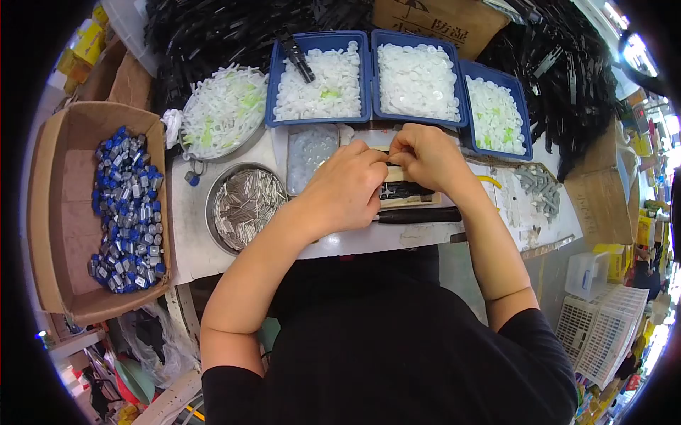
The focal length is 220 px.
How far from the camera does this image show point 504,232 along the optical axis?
246 mm

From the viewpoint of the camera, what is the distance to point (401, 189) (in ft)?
0.989

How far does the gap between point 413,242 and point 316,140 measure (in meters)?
0.211

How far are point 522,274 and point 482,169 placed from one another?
19.3cm

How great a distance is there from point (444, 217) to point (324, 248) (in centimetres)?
18.6

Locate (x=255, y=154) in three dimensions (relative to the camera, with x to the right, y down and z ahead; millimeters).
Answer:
(-159, -98, 311)

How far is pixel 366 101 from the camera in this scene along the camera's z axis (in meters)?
0.267

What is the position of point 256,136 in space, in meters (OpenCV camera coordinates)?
(-0.151, -0.122, 0.293)

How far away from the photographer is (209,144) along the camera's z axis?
10.69 inches

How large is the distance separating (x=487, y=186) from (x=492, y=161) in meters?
0.046

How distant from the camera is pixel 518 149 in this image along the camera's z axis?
289 mm

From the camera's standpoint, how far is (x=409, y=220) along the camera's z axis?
1.020 feet

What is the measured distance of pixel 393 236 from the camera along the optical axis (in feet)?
1.035

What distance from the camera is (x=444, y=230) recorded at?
319 millimetres

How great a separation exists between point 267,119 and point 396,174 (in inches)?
7.69

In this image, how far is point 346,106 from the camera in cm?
28.1

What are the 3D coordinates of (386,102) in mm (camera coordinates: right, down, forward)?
(41, -156, 269)
